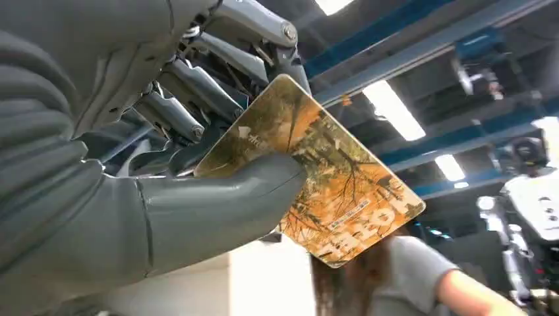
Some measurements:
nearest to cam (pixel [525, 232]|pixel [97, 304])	pixel [97, 304]
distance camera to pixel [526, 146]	1.53 m
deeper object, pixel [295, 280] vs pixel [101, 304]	pixel [101, 304]
